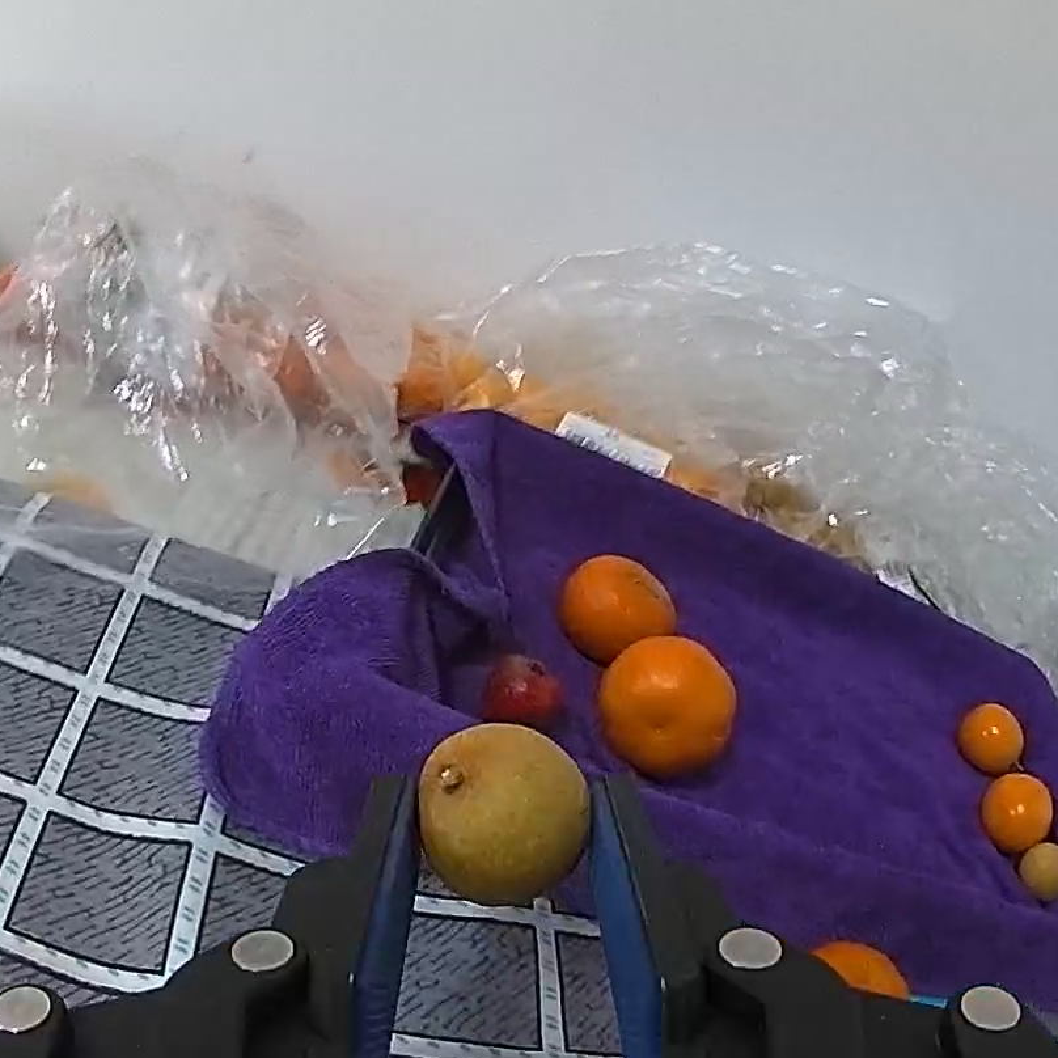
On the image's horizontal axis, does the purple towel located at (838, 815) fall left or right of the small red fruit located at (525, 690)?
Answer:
right
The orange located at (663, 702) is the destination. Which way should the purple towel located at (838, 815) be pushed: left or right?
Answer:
left
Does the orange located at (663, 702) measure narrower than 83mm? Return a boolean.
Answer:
True
